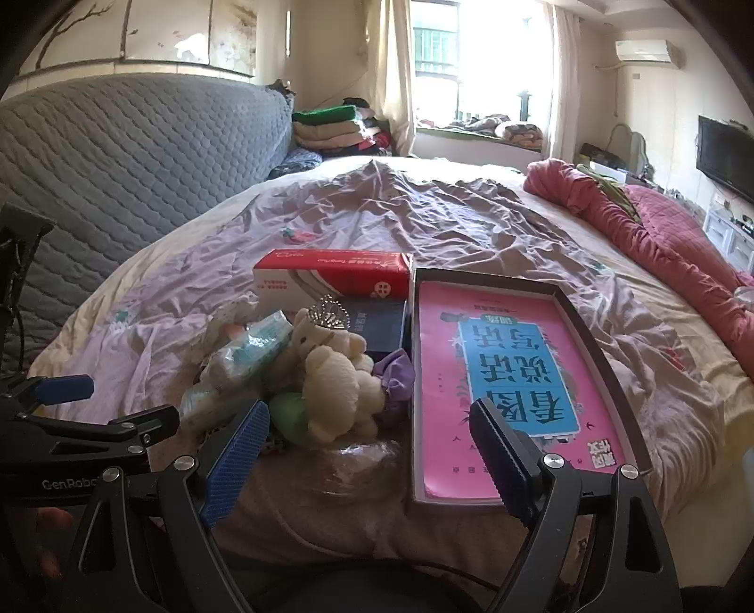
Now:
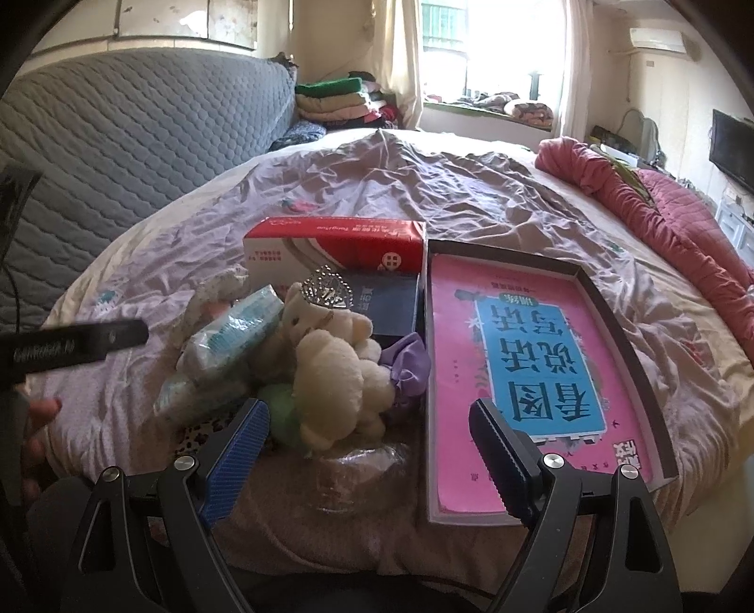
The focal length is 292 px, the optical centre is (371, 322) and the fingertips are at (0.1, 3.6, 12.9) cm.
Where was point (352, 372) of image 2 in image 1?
[350, 379]
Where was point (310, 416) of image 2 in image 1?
[316, 415]
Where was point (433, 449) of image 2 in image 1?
[419, 445]
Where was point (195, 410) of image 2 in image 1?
[216, 416]
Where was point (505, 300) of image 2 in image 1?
[486, 320]
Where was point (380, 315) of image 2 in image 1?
[372, 335]
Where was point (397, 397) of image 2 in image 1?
[387, 402]
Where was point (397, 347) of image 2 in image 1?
[386, 361]
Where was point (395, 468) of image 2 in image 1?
[387, 459]
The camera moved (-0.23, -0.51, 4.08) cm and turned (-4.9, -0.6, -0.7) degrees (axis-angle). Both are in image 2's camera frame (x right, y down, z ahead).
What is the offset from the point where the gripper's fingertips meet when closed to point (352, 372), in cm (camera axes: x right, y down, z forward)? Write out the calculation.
In image 1: (350, 379)
Lens distortion: small
Corrected for the turn = (350, 379) rotated by (4.9, 0.6, 0.7) degrees = (353, 353)
Parallax in y = 353 − 372 = -19 px
Pixels from centre = 353 − 322 = 31 px
Depth = (focal length × move down − pixels from centre × move ahead) / parallax = (292 × (-0.51) − 31 × 4.08) / (-19) = (-148.92 − 126.48) / (-19) = -275.4 / (-19) = 14.5 cm
Right of the camera = (x − centre x) × depth / focal length = (352 − 371) × 14.5 / 292 = -0.9 cm
Down from the camera = (y − centre y) × depth / focal length = (372 − 322) × 14.5 / 292 = 2.5 cm
Offset = (right, down, depth) − fingertips = (-0.9, 2.5, 14.5) − (0.1, 3.6, 12.9) = (-1.0, -1.1, 1.6) cm
Would closing now pinch that exact spot? no
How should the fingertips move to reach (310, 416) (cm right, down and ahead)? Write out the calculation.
In image 1: (316, 415)
Lens distortion: small
Corrected for the turn = (316, 415) rotated by (4.9, 0.6, 0.7) degrees = (319, 387)
Parallax in y = 387 − 416 = -29 px
Pixels from centre = 387 − 322 = 65 px
Depth = (focal length × move down − pixels from centre × move ahead) / parallax = (292 × (-0.51) − 65 × 4.08) / (-29) = (-148.92 − 265.2) / (-29) = -414.12 / (-29) = 14.3 cm
Right of the camera ≈ -3.1 cm
Down from the camera ≈ 4.8 cm
Offset = (right, down, depth) − fingertips = (-3.1, 4.8, 14.3) − (0.1, 3.6, 12.9) = (-3.2, 1.2, 1.4) cm
Would closing now pinch that exact spot? maybe
